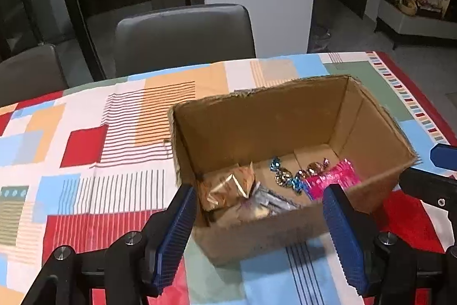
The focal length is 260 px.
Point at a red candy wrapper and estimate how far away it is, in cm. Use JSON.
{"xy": [342, 175], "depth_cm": 34.6}
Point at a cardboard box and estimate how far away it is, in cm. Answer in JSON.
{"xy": [303, 120], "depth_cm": 35.4}
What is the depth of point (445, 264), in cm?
5.6
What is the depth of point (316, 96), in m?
0.33
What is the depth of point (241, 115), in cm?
30.8
